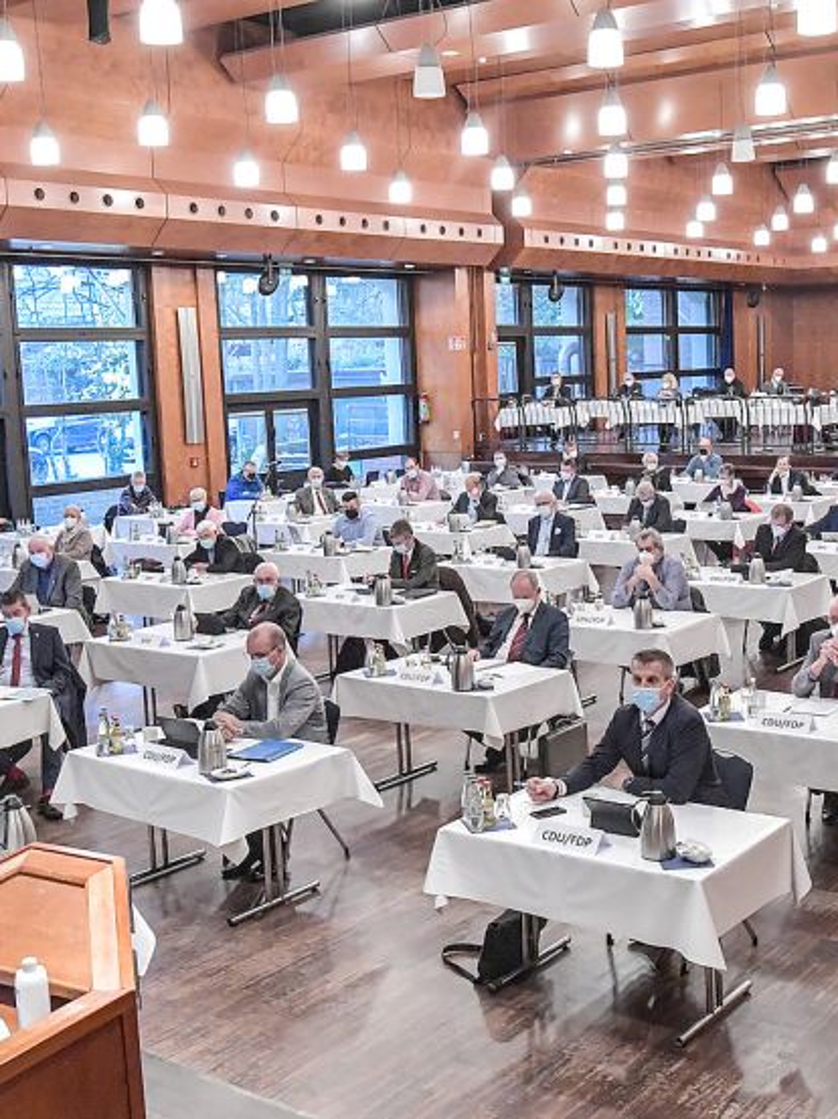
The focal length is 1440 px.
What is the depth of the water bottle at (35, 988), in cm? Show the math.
Endpoints: (26, 957), (34, 1025)
True span: about 12.3 cm
Span in pixels = sqrt((34 - 26)^2 + (1025 - 957)^2) = 68 px
Distance from the camera = focal length * true span / span in pixels = 1440 * 12.3 / 68 = 260.5 cm
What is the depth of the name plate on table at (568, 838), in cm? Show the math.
Endpoints: (538, 829), (608, 846)
True span: about 28.4 cm
Span in pixels = sqrt((608 - 538)^2 + (846 - 829)^2) = 72 px
Distance from the camera = focal length * true span / span in pixels = 1440 * 28.4 / 72 = 568.0 cm
